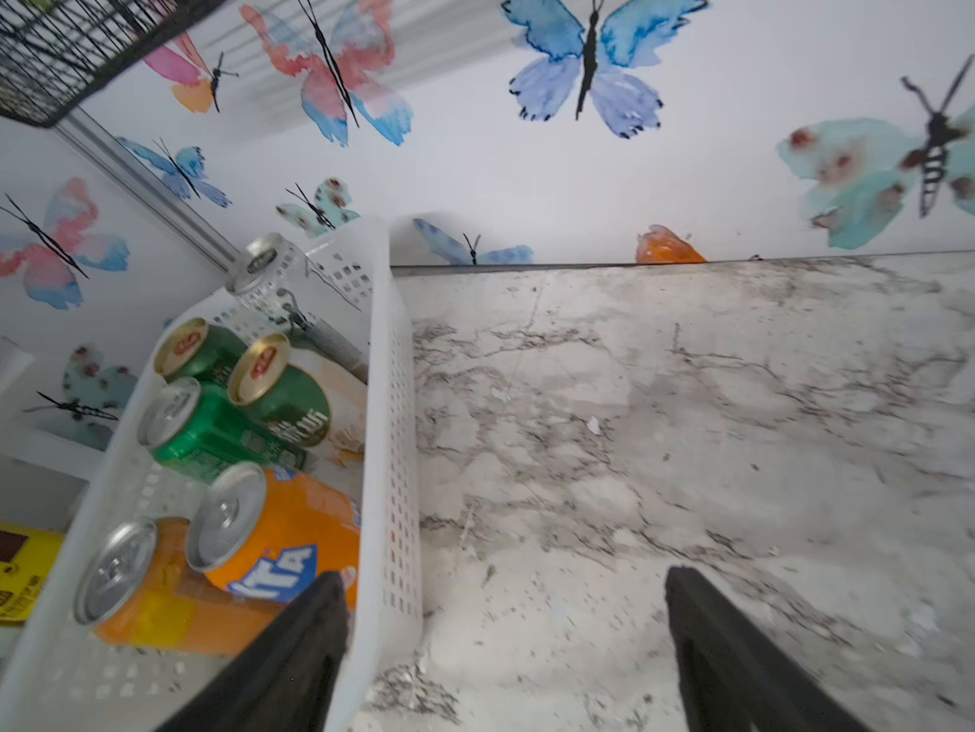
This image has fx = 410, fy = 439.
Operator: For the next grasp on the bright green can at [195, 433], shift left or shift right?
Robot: Looks like left.
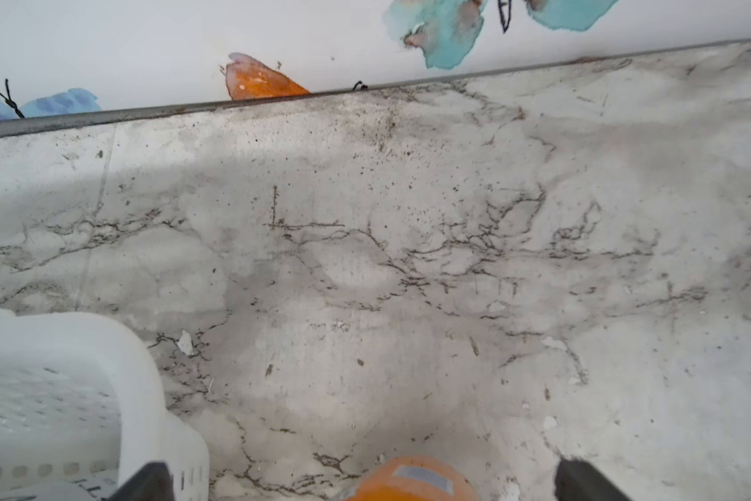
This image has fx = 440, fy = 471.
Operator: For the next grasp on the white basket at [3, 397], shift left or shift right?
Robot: Looks like left.
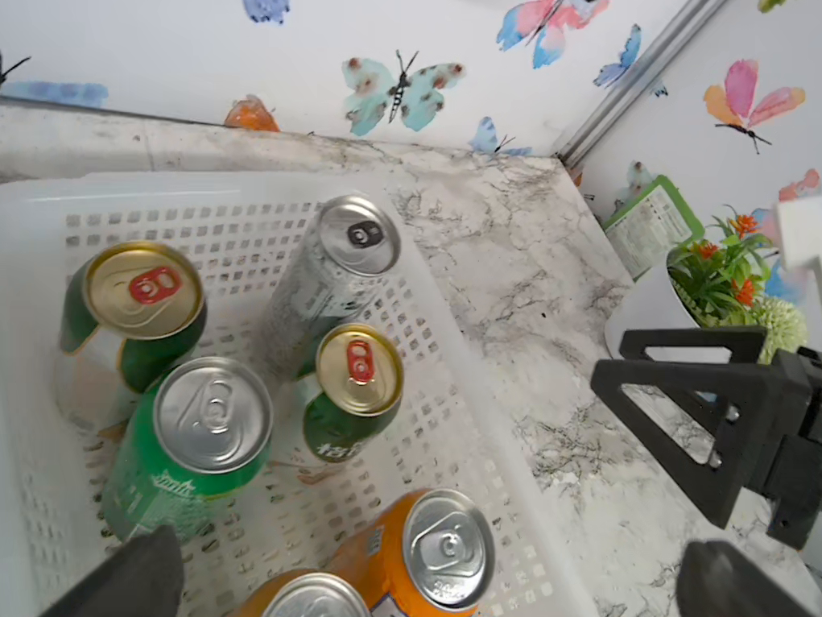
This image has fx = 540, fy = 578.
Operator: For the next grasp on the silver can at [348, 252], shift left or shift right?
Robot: Looks like left.
